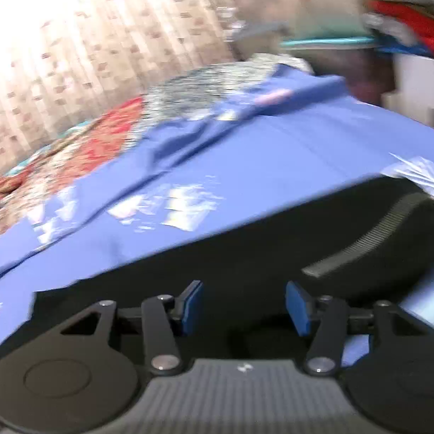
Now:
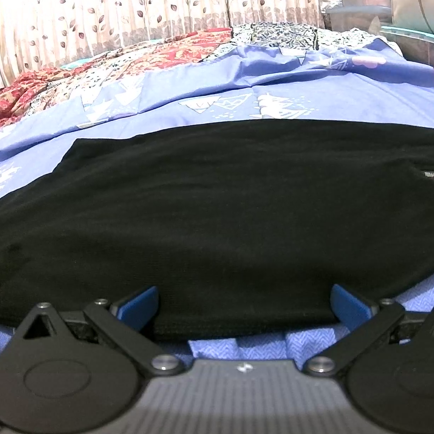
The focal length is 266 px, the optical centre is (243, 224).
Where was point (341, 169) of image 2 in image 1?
[227, 298]
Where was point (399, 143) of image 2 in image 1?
[288, 236]
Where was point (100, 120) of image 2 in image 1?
[50, 241]
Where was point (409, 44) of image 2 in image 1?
[314, 54]
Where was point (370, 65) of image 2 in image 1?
[277, 102]
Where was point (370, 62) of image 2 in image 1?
[276, 98]
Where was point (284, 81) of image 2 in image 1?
[197, 151]
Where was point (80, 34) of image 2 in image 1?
[13, 138]
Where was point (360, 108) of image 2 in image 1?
[263, 176]
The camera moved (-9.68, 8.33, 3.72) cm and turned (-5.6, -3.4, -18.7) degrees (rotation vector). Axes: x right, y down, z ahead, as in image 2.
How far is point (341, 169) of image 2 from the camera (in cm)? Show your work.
Match in image 1: (227, 298)
Lens distortion: too large to triangulate
Depth by eye ≈ 20.1 cm
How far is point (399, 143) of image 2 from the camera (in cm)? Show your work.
Match in image 1: (288, 236)
Lens distortion: too large to triangulate
Depth by eye ≈ 22.3 cm
